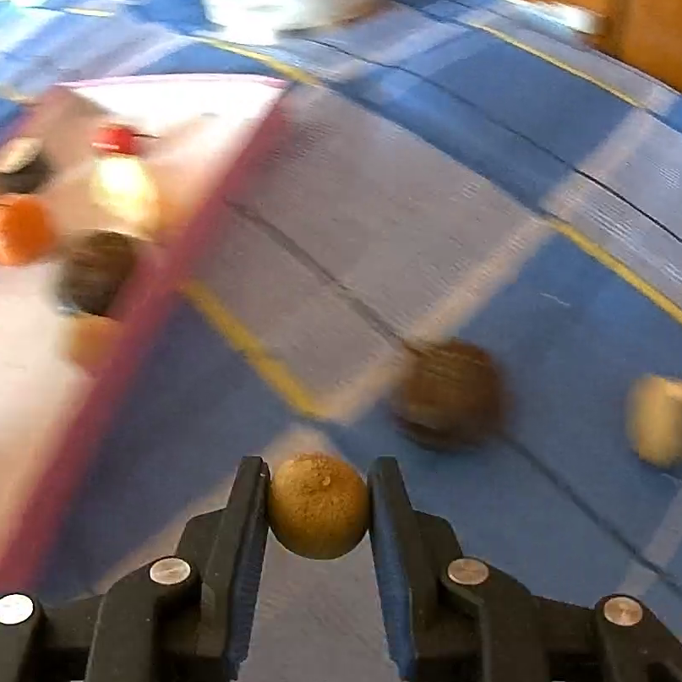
If the photo is flipped horizontally, on which side of the dark round fruit @ (x=447, y=397) would the small brownish-yellow round fruit @ (x=316, y=496) appear: left or right? Answer: right
Counting objects from the left edge of the photo, would the small brownish-yellow round fruit @ (x=316, y=496) be counted before the dark round fruit @ (x=447, y=397)? Answer: yes
With a depth crop keeping only points farther than some threshold, which of the dark round fruit @ (x=447, y=397) or the small brownish-yellow round fruit @ (x=316, y=496) could be kept while the other is removed? Answer: the dark round fruit
Suppose one were moved onto the camera's line of sight to the other, both keeping their distances. Which of the dark round fruit @ (x=447, y=397) or the small brownish-yellow round fruit @ (x=316, y=496) would do the blocking? Answer: the small brownish-yellow round fruit
